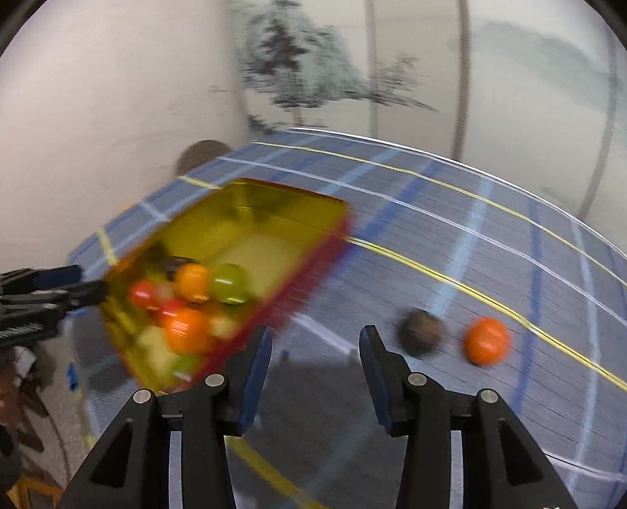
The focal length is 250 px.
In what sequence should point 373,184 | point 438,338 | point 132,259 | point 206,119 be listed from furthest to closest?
1. point 206,119
2. point 373,184
3. point 132,259
4. point 438,338

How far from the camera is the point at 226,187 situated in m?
0.306

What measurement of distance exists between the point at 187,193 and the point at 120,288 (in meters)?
0.253

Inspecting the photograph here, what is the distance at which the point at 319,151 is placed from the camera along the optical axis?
0.505 m

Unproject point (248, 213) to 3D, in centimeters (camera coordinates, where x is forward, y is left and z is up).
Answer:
(33.5, 8.8, 5.7)

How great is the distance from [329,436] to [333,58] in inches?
52.85

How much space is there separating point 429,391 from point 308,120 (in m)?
1.470

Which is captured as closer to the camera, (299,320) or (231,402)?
(231,402)

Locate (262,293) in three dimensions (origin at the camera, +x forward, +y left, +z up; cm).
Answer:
(23.1, 4.8, -3.6)

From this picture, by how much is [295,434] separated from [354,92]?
1.260m

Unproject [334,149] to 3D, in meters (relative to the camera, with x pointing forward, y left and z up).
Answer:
(0.510, -0.044, 0.228)

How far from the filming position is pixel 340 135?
59.2 centimetres

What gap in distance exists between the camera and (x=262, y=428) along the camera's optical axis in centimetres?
13.9

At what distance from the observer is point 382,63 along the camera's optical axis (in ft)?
2.642

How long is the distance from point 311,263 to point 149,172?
160.9 cm

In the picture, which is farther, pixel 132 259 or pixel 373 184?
pixel 373 184

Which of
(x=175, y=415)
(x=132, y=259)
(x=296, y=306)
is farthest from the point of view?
(x=132, y=259)

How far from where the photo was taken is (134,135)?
1124 mm

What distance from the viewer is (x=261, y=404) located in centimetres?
15.3

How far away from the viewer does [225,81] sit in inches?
54.43

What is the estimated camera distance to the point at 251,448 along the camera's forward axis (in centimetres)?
12.8

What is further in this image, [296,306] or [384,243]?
[384,243]

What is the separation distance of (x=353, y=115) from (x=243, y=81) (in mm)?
886
